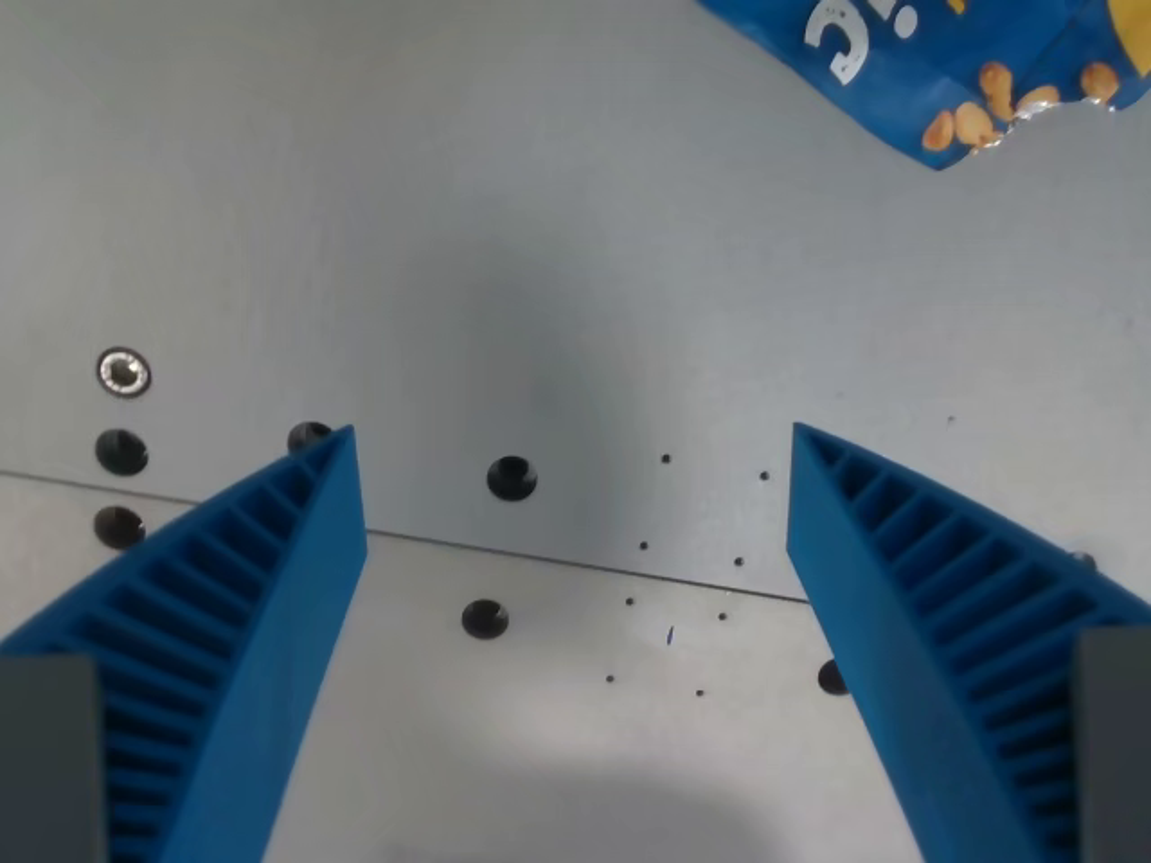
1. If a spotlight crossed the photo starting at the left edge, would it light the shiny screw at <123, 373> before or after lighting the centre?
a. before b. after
a.
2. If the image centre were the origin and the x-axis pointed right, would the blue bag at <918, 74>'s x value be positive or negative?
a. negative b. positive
b.
